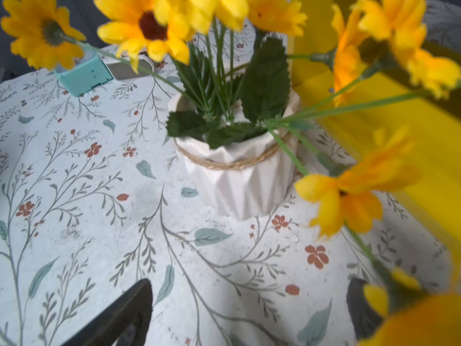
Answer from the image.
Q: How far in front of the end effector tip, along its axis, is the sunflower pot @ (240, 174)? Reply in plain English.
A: Moving straight along its axis, the tool tip reaches the level of the sunflower pot @ (240, 174) after 1.9 in.
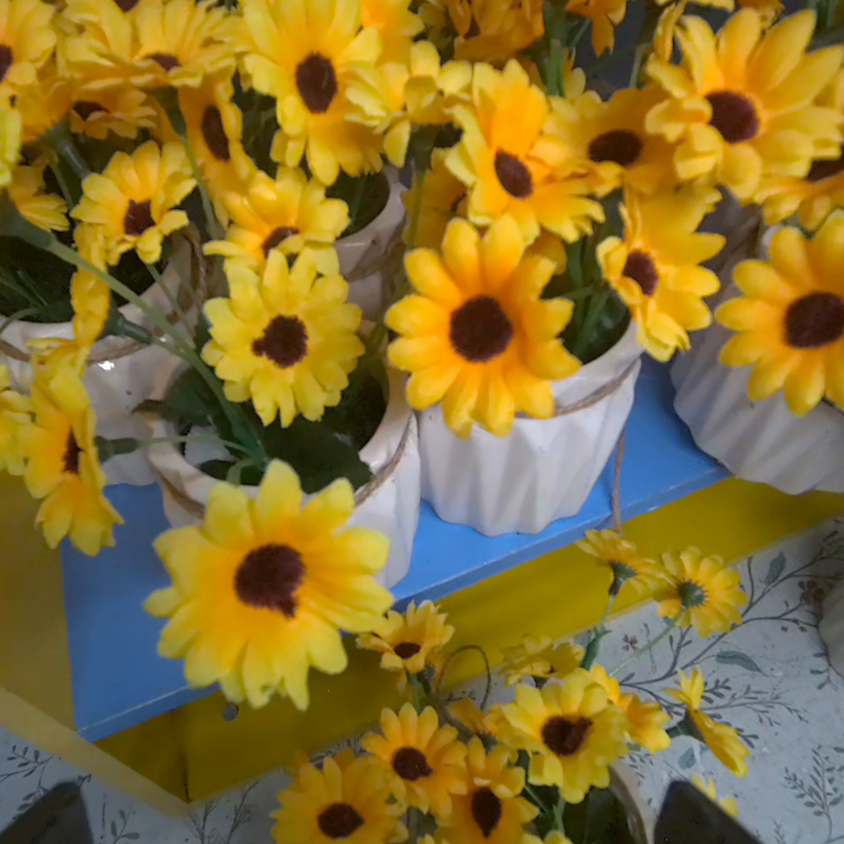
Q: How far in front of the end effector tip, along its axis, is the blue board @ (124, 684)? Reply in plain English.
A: Moving straight along its axis, the tool tip reaches the level of the blue board @ (124, 684) after 3.7 in.
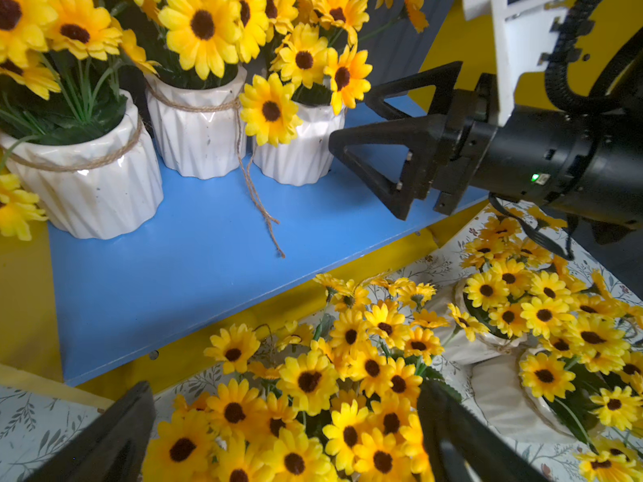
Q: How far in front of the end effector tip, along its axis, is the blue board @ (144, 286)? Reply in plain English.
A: Moving straight along its axis, the tool tip reaches the level of the blue board @ (144, 286) after 4.1 in.
